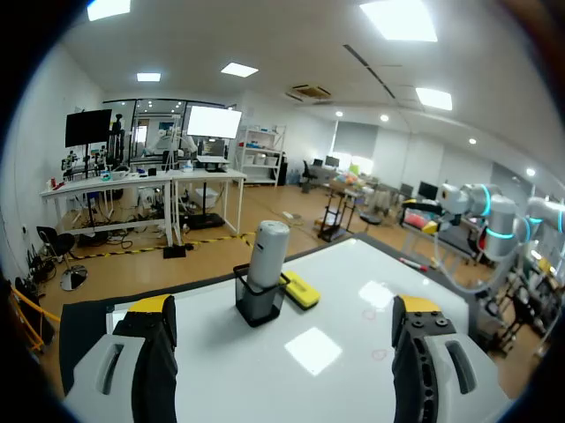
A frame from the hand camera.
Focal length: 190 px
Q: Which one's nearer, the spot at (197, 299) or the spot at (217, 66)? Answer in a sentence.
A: Between the spot at (197, 299) and the spot at (217, 66), the one that comes first in depth is the spot at (197, 299).
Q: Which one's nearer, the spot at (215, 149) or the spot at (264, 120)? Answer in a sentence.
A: Between the spot at (215, 149) and the spot at (264, 120), the one that comes first in depth is the spot at (215, 149).
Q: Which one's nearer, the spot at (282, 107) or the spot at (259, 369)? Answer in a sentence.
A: Between the spot at (282, 107) and the spot at (259, 369), the one that comes first in depth is the spot at (259, 369).
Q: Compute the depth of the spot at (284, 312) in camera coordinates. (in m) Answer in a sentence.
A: Along the camera's viewing axis, the spot at (284, 312) is 0.36 m out.
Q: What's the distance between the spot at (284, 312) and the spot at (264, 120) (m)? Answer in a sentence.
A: The distance separating the spot at (284, 312) and the spot at (264, 120) is roughly 5.12 m.
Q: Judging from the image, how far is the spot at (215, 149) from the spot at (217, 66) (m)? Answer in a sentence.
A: The spot at (215, 149) and the spot at (217, 66) sit about 2.15 m from each other.
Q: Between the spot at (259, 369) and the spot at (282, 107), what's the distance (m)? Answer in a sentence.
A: distance from the spot at (259, 369) to the spot at (282, 107) is roughly 5.56 m
